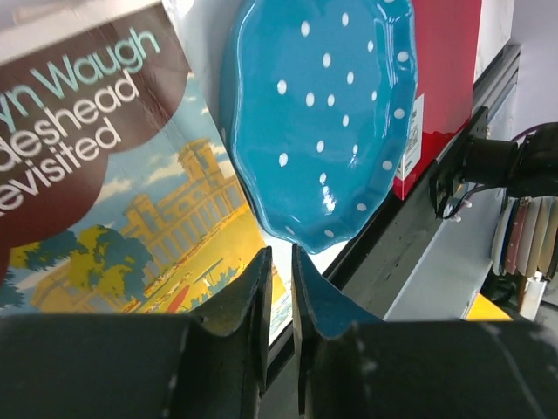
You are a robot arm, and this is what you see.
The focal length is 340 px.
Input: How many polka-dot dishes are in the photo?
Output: There is one polka-dot dish.
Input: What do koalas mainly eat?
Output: Eucalyptus leaves
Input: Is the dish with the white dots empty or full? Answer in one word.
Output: Empty
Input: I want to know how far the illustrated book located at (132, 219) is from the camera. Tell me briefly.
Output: It's 13.1 centimetres away.
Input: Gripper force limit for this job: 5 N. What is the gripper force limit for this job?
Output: The gripper force limit is 5 N.
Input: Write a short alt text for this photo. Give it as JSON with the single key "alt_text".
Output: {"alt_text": "A gripper above a blue dish with white dots, next to a book with a picture of a building on its cover."}
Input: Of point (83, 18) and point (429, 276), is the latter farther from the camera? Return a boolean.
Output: True
